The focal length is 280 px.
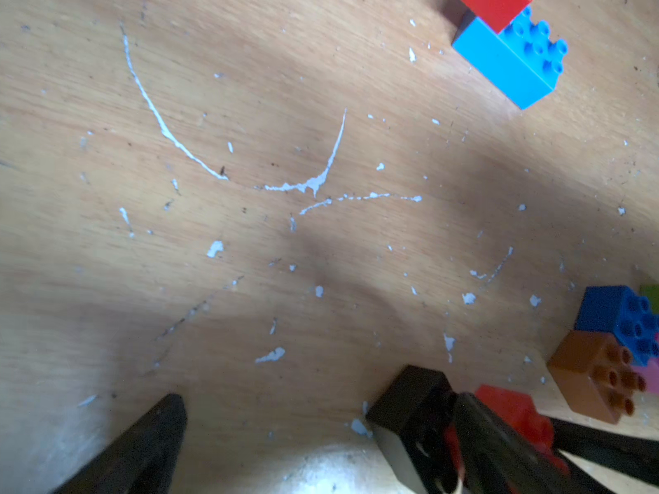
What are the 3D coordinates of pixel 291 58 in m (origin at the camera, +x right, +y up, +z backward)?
(-0.018, 0.085, -0.133)

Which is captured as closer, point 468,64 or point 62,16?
point 62,16

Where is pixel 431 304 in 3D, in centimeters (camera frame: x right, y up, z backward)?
(5.1, -2.7, -14.3)

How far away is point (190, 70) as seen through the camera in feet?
0.374

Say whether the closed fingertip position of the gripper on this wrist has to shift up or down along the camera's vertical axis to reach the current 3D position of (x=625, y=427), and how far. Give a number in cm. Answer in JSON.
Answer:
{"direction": "down", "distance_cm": 5.5}

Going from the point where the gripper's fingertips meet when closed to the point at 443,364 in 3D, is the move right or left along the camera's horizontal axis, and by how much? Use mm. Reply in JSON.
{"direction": "right", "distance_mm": 62}

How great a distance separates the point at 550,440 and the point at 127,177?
6.94 inches

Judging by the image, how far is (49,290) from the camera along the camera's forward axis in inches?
3.39

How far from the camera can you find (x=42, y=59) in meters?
0.095

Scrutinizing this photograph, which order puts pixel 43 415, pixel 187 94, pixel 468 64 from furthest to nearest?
pixel 468 64 → pixel 187 94 → pixel 43 415

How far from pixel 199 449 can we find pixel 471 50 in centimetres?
23.6

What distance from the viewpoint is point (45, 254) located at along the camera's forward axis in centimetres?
8.7

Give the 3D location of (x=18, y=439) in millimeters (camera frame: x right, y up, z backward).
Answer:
(-95, -55, -78)

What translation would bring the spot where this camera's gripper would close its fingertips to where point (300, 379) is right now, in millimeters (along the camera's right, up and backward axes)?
(-6, 0, -19)

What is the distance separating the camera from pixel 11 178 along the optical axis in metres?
0.087

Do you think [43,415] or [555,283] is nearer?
[43,415]

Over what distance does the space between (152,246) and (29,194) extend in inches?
1.62

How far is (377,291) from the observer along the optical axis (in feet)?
0.435

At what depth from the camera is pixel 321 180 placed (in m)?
0.130

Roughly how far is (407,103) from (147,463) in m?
0.180

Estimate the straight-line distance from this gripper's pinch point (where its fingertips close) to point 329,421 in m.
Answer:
0.027

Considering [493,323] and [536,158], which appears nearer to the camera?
[493,323]

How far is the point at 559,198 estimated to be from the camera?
0.193 m

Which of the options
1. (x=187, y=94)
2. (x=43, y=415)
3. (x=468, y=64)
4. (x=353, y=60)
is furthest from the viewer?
(x=468, y=64)

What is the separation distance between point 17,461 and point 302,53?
0.590 ft

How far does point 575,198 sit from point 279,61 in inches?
8.25

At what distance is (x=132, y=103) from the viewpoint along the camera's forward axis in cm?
10.4
